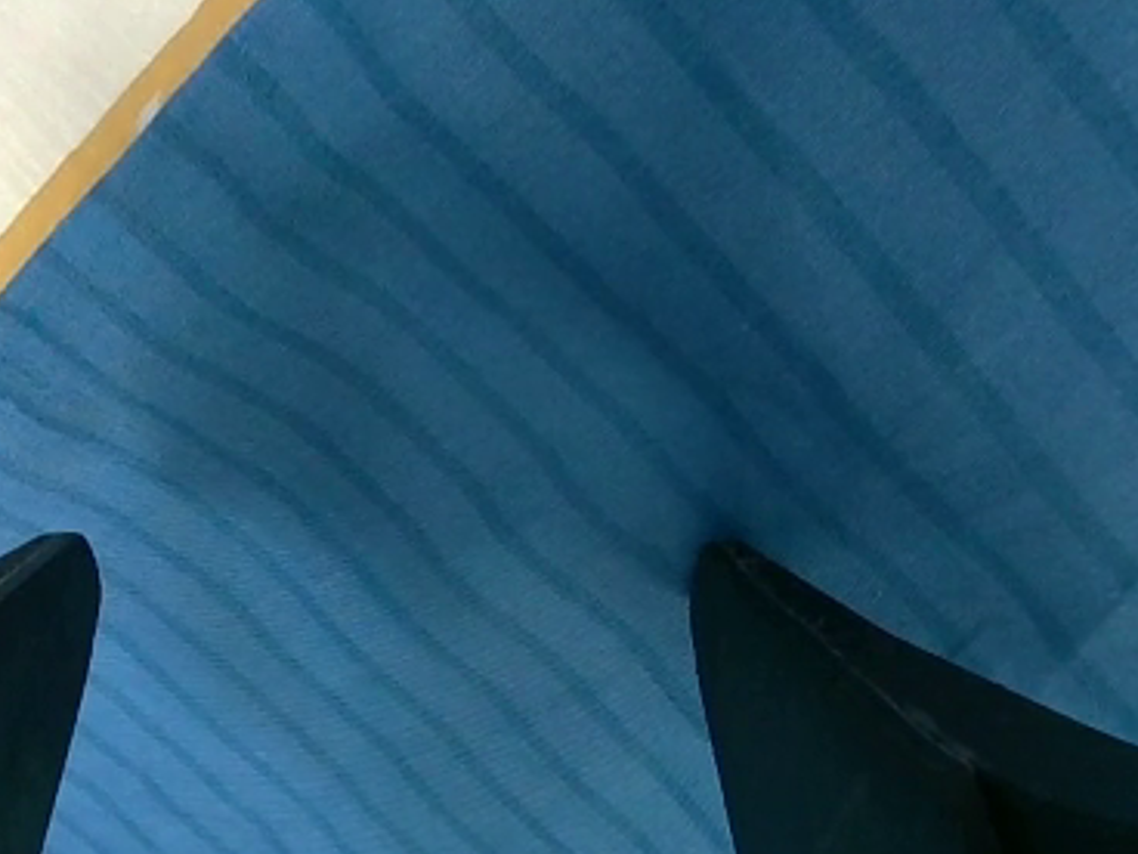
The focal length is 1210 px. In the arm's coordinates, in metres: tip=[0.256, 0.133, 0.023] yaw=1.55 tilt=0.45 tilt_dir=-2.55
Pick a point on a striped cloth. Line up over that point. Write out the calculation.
Striped cloth: at (793, 125)
Spot straight below the gripper: (411, 527)
Offset right in the picture ≈ 0.040 m
Offset up in the picture ≈ 0.057 m
Picture right, in the arm's axes = (cos(yaw), sin(yaw)) = (cos(1.55), sin(1.55)) = (0.021, 1.000)
Picture up, in the arm's axes = (-sin(yaw), cos(yaw)) = (-1.000, 0.021)
Move = offset right × picture right + offset up × picture up = 0.040 × (0.021, 1.000) + 0.057 × (-1.000, 0.021) = (-0.056, 0.041) m
New position = tip + move = (0.256, 0.133) + (-0.056, 0.041) = (0.200, 0.174) m
Distance to move = √((-0.056)² + 0.041²) = 0.069 m
Lined up before the move (within 0.02 m)? 0.069 ≥ 0.02, so no
